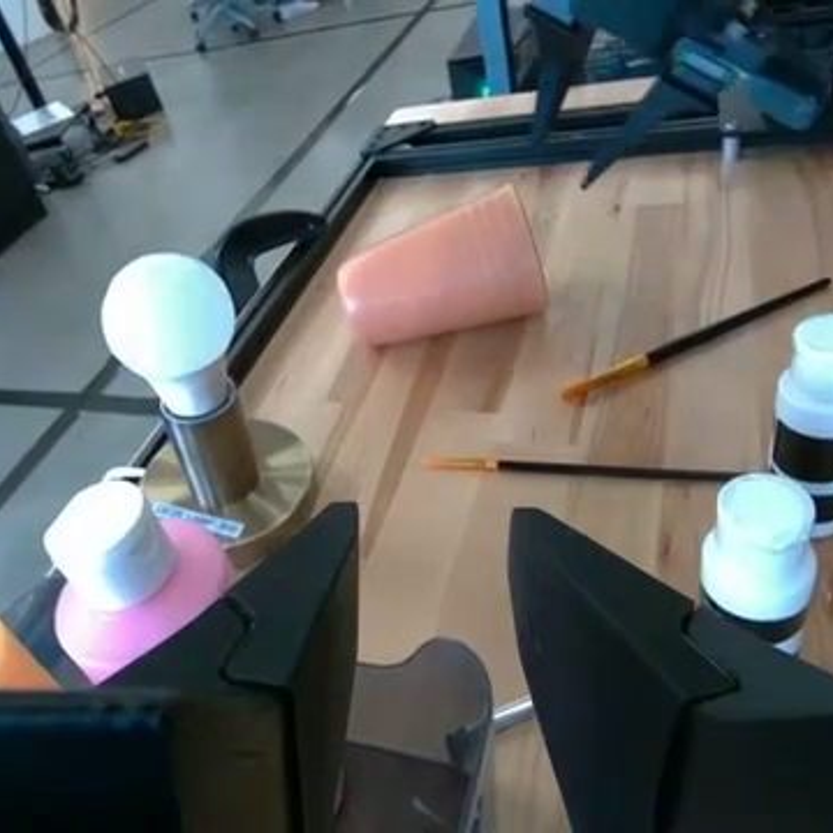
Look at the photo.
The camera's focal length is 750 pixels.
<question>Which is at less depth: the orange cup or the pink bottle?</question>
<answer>pink bottle</answer>
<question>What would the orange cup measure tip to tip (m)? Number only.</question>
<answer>0.124</answer>
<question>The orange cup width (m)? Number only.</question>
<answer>0.069</answer>
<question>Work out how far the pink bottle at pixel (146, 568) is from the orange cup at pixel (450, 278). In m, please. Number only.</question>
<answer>0.317</answer>
